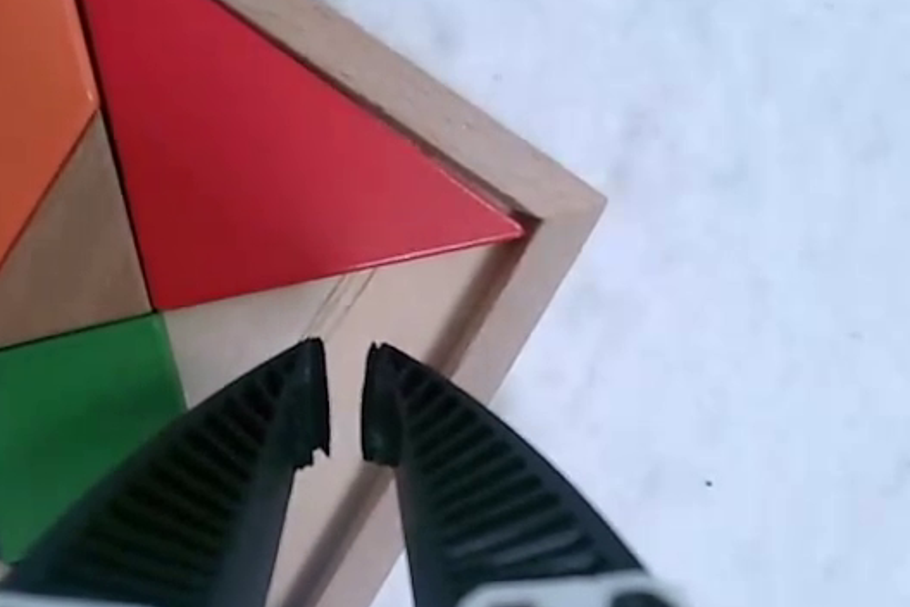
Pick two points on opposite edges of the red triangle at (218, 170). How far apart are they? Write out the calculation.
Actual size ≈ 4.5 cm
Opposite edges: (145, 272), (297, 61)
Size in pixels = √((297 - 145)² + (272 - 61)²) = 260 px
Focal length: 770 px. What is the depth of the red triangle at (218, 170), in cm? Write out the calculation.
Distance from the camera = focal length × actual size / size in pixels = 770 × 4.5 / 260 = 13.3 cm
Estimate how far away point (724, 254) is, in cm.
16.2
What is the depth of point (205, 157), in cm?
13.3
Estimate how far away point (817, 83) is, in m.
0.16
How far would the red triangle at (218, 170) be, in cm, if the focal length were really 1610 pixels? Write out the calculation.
Distance from the camera = focal length × actual size / size in pixels = 1610 × 4.5 / 260 = 27.9 cm
